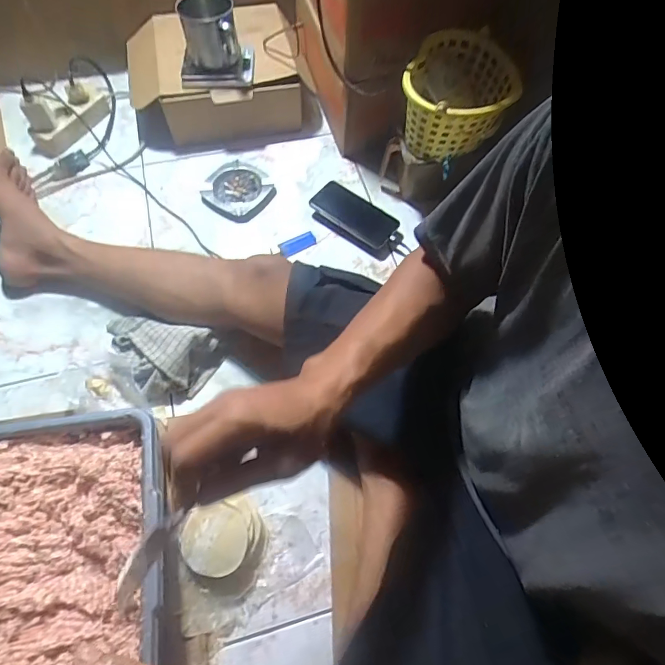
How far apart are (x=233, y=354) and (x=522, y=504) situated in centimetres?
44.3

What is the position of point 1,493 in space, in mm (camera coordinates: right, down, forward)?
(-351, 171, 472)

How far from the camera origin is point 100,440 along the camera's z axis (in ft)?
1.684

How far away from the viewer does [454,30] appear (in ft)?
2.291

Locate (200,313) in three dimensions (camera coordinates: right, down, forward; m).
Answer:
(-0.192, -0.027, 0.648)

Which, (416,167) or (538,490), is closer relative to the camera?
(538,490)

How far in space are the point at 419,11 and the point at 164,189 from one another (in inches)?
20.14

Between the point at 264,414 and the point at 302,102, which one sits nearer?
the point at 264,414

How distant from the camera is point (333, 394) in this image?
34.5cm

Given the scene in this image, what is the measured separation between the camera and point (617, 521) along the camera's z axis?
28.0 cm

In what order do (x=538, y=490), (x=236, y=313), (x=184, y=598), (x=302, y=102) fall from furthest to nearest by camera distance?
(x=302, y=102)
(x=236, y=313)
(x=184, y=598)
(x=538, y=490)

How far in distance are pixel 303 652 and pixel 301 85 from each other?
0.900 m

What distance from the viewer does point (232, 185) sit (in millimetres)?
819

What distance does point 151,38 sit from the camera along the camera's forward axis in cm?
86.9

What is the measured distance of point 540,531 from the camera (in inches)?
14.44

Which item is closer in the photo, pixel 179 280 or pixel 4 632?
pixel 4 632

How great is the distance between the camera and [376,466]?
0.543 meters

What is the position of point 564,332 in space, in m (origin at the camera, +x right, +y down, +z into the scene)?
(0.165, 0.000, 0.316)

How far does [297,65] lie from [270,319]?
1.660 ft

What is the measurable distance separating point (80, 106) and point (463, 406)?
890 mm

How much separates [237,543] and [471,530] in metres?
0.274

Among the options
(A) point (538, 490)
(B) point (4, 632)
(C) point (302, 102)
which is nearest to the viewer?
(A) point (538, 490)

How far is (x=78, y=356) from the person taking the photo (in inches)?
26.47
